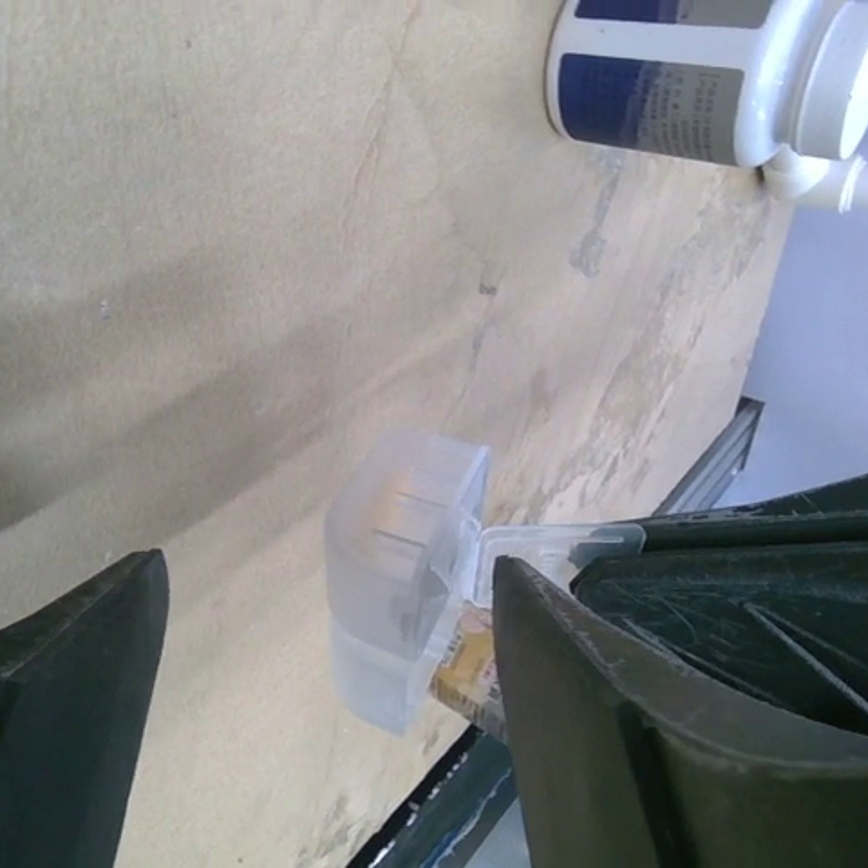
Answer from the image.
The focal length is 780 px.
The gripper must shift which way to line up with the container at (698, 80), left or right?
Answer: right
How far is the white cap at (854, 58) from the end of the gripper fingers, in inches?
Answer: 7.4
what's the forward distance to the container at (698, 80) from the fingertips along the tool axis
Answer in inches.
Answer: 5.4
